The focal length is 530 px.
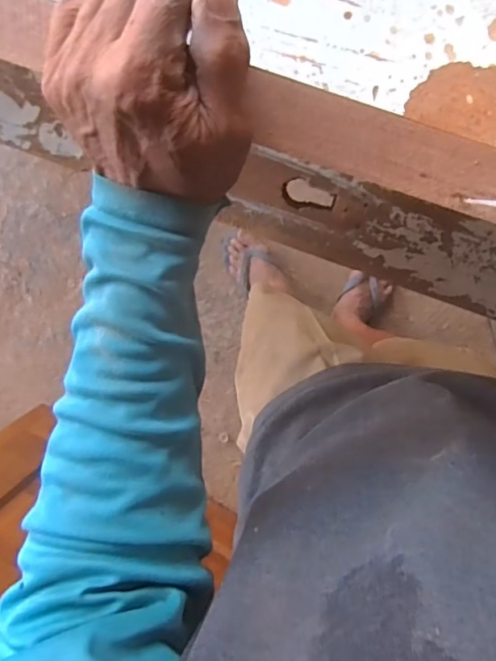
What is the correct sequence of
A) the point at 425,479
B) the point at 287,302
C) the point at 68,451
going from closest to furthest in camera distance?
the point at 68,451 < the point at 425,479 < the point at 287,302

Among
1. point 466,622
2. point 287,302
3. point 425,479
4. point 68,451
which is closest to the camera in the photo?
point 466,622

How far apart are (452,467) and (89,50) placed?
0.331 m

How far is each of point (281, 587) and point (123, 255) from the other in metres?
0.203

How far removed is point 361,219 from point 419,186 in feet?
0.367

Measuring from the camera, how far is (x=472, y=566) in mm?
301

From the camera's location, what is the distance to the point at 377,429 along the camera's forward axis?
0.461m

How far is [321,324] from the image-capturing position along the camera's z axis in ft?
2.240

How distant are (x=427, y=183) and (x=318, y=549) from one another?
0.230m

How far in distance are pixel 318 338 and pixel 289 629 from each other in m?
0.381

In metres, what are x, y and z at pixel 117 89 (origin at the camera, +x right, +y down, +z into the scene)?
(-0.054, -0.102, 0.218)

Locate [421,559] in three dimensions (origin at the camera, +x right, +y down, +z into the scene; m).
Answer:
(0.093, 0.118, 0.296)

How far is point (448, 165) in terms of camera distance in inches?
10.09

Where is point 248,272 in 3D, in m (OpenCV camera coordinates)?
(0.004, -0.144, 1.247)

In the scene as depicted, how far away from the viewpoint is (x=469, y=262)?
0.372 meters

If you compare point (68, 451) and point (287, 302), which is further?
point (287, 302)

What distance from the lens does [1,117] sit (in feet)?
1.275

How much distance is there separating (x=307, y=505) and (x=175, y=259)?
7.90 inches

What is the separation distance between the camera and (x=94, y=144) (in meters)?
0.254

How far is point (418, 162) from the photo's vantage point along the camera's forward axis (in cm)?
25.8

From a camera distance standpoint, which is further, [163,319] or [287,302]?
[287,302]

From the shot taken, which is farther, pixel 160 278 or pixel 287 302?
pixel 287 302

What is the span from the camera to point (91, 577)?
0.305 meters
